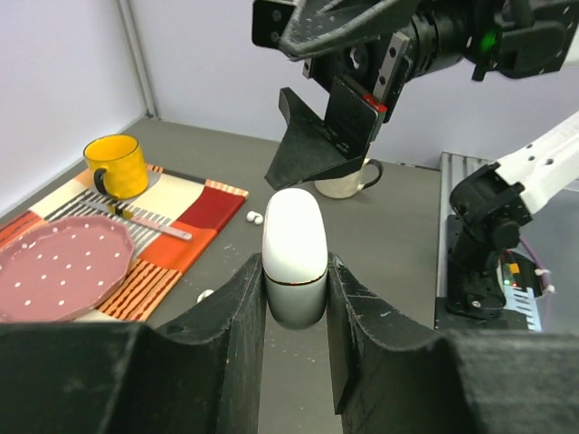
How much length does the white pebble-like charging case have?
Approximately 5.1 centimetres.
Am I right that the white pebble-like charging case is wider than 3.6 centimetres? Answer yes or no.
No.
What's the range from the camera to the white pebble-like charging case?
Approximately 11.4 centimetres.
